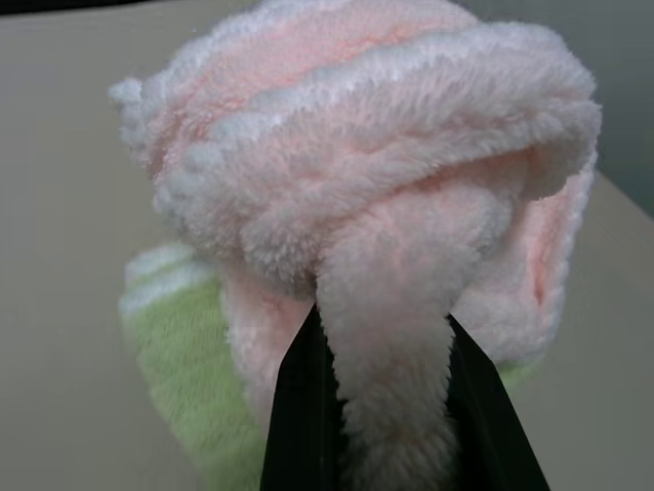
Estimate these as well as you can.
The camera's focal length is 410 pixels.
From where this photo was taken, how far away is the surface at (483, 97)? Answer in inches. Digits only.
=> 2.6
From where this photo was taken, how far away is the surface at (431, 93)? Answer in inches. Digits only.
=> 2.5
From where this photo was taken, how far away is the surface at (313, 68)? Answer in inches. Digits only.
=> 3.0
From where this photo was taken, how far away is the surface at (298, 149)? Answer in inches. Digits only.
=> 2.4
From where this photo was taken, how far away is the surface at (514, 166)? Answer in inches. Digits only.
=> 3.0
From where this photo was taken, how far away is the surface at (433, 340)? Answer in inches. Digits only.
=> 2.5
